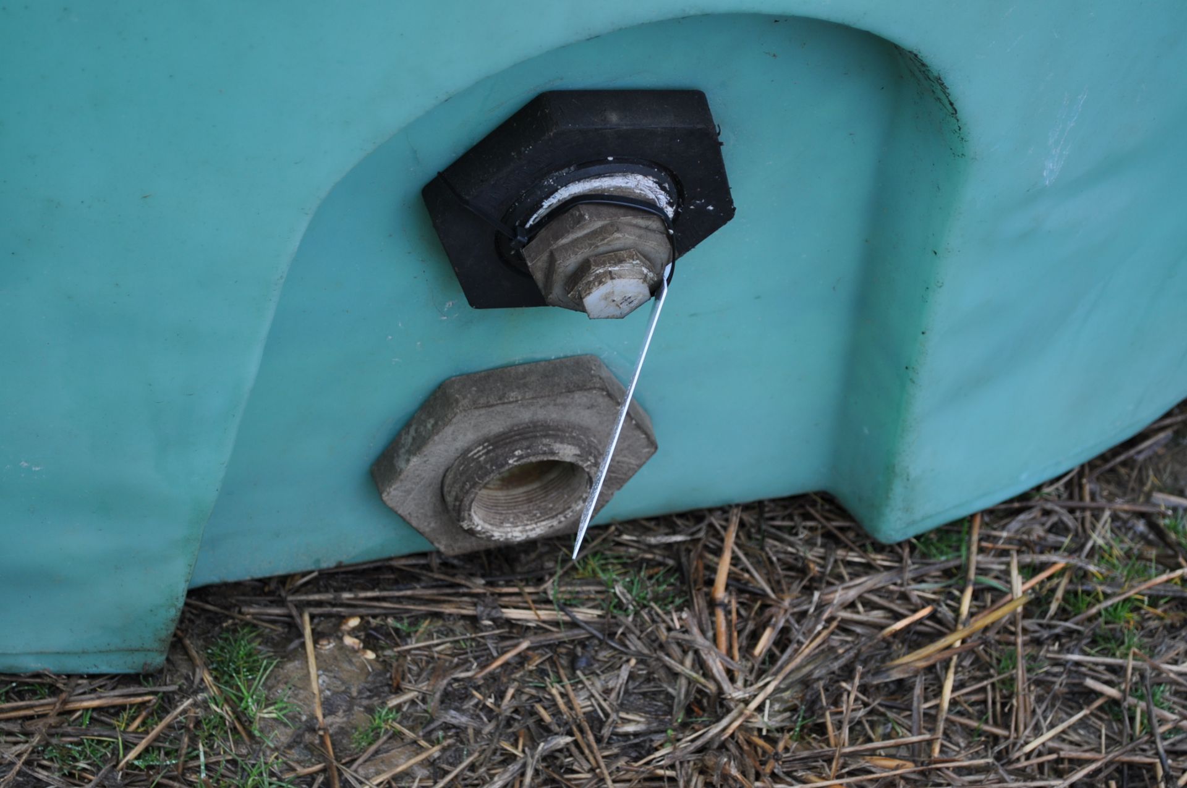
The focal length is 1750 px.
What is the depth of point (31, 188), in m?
0.641
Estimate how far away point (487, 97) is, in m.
0.700
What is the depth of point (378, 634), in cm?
86.5
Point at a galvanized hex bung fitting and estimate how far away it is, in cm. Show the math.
Position in the image: (509, 453)
Edges: (384, 499), (640, 408)
Size in the image = sqrt((640 - 384)^2 + (499 - 408)^2) = 272 px
Real size: about 12.8 cm
Depth = focal length * real size / size in the image = 1750 * 12.8 / 272 = 82.4 cm
